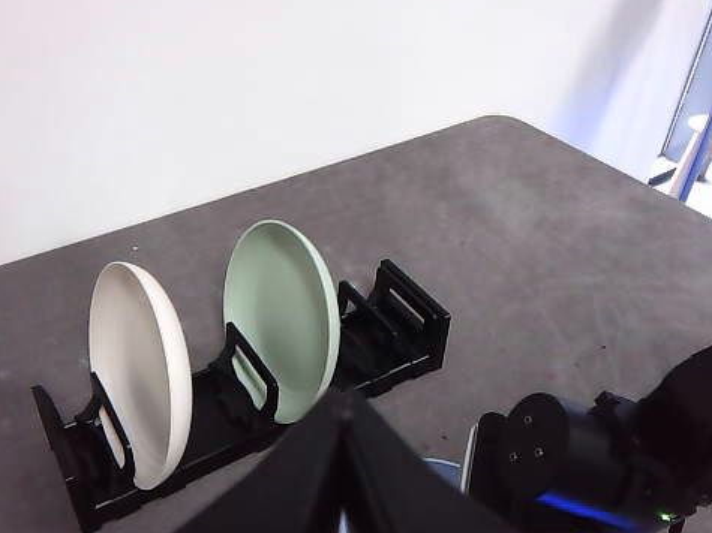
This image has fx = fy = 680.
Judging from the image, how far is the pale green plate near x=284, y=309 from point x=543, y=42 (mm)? 834
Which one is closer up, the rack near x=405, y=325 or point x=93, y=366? point x=93, y=366
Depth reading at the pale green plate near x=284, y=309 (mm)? 682
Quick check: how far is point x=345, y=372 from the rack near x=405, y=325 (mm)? 90
